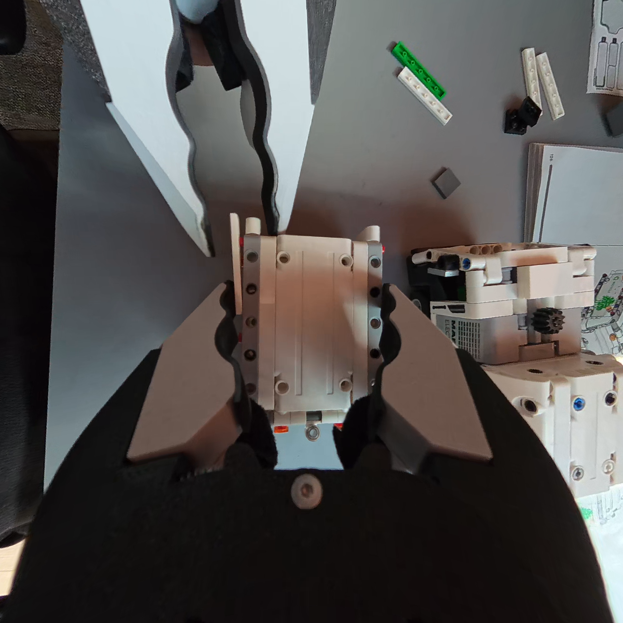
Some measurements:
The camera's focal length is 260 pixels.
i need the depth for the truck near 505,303 131 mm
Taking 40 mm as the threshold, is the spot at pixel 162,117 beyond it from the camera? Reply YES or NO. YES
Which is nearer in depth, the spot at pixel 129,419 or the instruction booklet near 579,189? The spot at pixel 129,419
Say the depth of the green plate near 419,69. 186 mm
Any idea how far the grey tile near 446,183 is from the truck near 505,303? 112 mm
